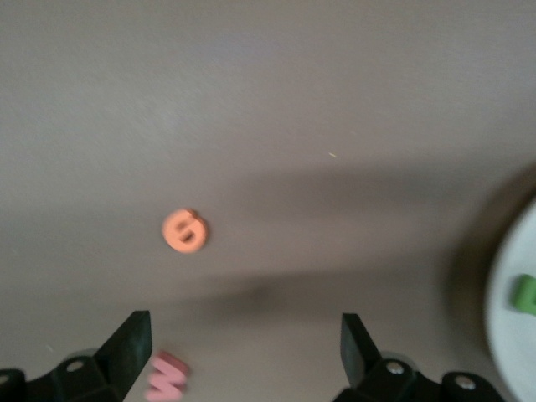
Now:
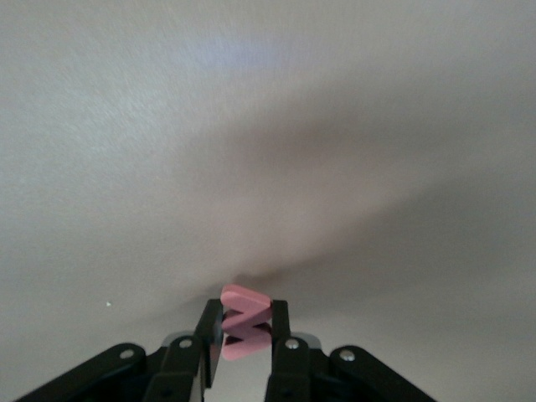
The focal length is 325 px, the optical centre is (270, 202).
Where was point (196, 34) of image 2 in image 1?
[157, 190]
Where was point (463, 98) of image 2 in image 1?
[327, 274]
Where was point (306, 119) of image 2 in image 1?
[219, 260]
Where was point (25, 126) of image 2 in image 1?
[27, 214]
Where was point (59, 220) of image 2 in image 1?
[30, 281]
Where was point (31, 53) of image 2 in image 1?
[45, 172]
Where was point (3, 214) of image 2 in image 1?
out of view
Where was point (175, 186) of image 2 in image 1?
[119, 280]
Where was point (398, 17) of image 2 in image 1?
[292, 213]
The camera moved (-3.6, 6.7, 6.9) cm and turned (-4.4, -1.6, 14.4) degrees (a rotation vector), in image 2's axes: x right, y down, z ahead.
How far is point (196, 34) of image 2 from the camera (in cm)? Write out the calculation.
Same point in image 1: (157, 190)
Lens distortion: small
With the camera's turn undone = (157, 190) rotated by (4.4, 1.6, -14.4) degrees = (164, 193)
Shift in y = 193 - 34 = 159 px
Pixels from centre = 193 - 202 = -9 px
Depth = (focal length * move down - pixels from centre * move ahead) / shift = (325 * 6.7 - (-9) * 6.9) / 159 = (2177.5 - (-62.1)) / 159 = 2239.6 / 159 = 14.1 cm
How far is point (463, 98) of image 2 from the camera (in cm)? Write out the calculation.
Same point in image 1: (327, 274)
Lens distortion: small
With the camera's turn undone = (327, 274) rotated by (4.4, 1.6, -14.4) degrees = (349, 231)
Shift in y = 231 - 98 = 133 px
Pixels from centre = 231 - 202 = 29 px
Depth = (focal length * move down - pixels from centre * move ahead) / shift = (325 * 6.7 - 29 * 6.9) / 133 = (2177.5 - 200.1) / 133 = 1977.4 / 133 = 14.9 cm
